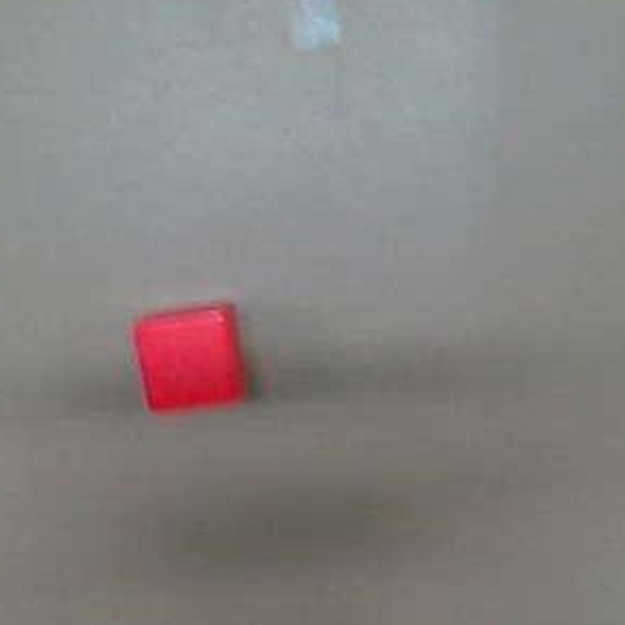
true width of the red block at pixel 185,349: 0.051m
the red block at pixel 185,349 camera distance: 0.431m
